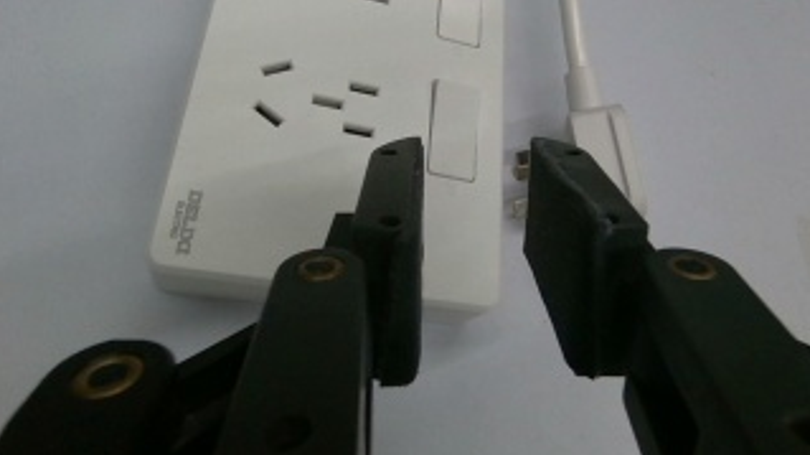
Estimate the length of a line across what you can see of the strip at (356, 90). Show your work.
True size: about 8.7 cm
Edges: (192, 87), (502, 94)
Size in pixels = sqrt((502 - 192)^2 + (94 - 87)^2) = 310 px
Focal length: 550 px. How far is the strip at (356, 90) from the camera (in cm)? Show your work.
Distance from the camera = focal length * true size / size in pixels = 550 * 8.7 / 310 = 15.4 cm
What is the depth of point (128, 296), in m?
0.140
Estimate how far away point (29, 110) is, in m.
0.146
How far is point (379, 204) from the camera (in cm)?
8.5
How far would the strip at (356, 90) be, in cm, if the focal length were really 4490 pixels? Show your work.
Distance from the camera = focal length * true size / size in pixels = 4490 * 8.7 / 310 = 126.0 cm
